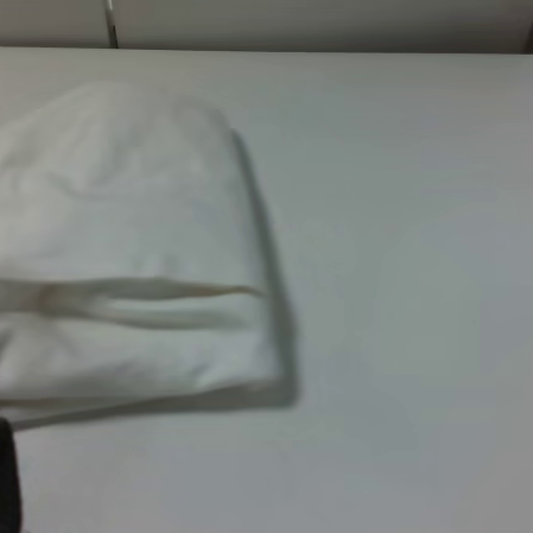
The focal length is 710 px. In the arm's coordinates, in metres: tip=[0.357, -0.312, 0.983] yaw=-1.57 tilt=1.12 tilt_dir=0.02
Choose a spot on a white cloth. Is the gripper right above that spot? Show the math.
White cloth: at (74, 243)
Going straight down, the gripper lands: below the picture
Offset right in the picture ≈ -0.133 m
Offset up in the picture ≈ 0.263 m
Picture right, in the arm's axes = (cos(yaw), sin(yaw)) = (cos(-1.57), sin(-1.57)) = (0.001, -1.000)
Picture up, in the arm's axes = (-sin(yaw), cos(yaw)) = (1.000, 0.001)
Move = offset right × picture right + offset up × picture up = -0.133 × (0.001, -1.000) + 0.263 × (1.000, 0.001) = (0.263, 0.133) m
Goal = tip + move = (0.357, -0.312) + (0.263, 0.133) = (0.620, -0.179) m
Length of the move = √(0.263² + 0.133²) = 0.295 m
Lined up (within 0.02 m)? 0.295 ≥ 0.02, so no
